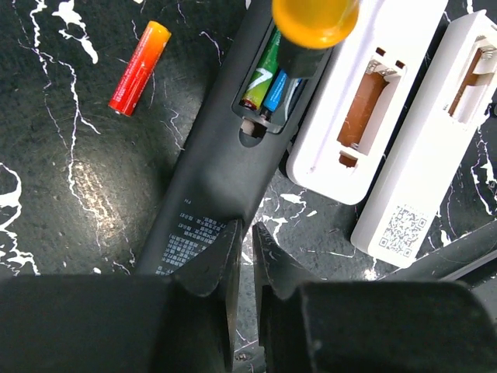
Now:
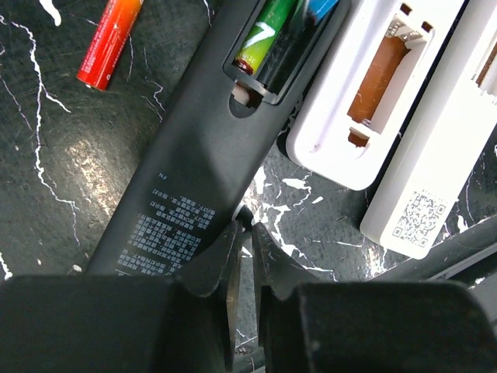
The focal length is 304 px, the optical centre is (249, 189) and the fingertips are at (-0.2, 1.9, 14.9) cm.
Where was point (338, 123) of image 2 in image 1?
[329, 147]
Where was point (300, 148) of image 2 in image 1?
[296, 168]
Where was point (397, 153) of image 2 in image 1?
[382, 173]
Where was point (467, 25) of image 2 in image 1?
[437, 64]
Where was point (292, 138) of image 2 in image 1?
[291, 161]
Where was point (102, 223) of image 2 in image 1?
[121, 230]
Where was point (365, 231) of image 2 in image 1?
[355, 242]
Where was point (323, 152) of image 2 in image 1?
[318, 172]
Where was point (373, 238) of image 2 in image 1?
[362, 249]
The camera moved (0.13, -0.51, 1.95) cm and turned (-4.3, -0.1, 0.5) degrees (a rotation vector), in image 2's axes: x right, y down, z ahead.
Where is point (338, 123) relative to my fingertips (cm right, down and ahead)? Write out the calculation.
Match in image 1: (329, 147)
Lens distortion: small
With the camera's turn undone = (329, 147) rotated by (4.3, 0.1, -0.5) degrees = (330, 123)
Parallax in x = 330 − 338 = -8 px, too small to triangulate
Depth ≈ 13.2 cm
Right of the camera = (x − centre x) × depth ÷ focal length = (338 − 249) × 13.2 ÷ 304 = 3.9 cm
Down from the camera = (y − centre y) × depth ÷ focal length = (123 − 189) × 13.2 ÷ 304 = -2.9 cm
Offset = (right, down, depth) − fingertips = (3.9, -2.9, 13.2) − (-0.2, 1.9, 14.9) = (4.1, -4.8, -1.7) cm
Between the fingers? no
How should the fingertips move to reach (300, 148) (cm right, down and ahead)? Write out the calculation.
Match in image 1: (296, 168)
Lens distortion: small
With the camera's turn undone = (296, 168) rotated by (4.3, 0.1, -0.5) degrees = (297, 144)
Parallax in y = 144 − 148 = -4 px, too small to triangulate
Depth ≈ 13.4 cm
Right of the camera = (x − centre x) × depth ÷ focal length = (300 − 249) × 13.4 ÷ 304 = 2.2 cm
Down from the camera = (y − centre y) × depth ÷ focal length = (148 − 189) × 13.4 ÷ 304 = -1.8 cm
Offset = (right, down, depth) − fingertips = (2.2, -1.8, 13.4) − (-0.2, 1.9, 14.9) = (2.4, -3.7, -1.5) cm
Between the fingers? no
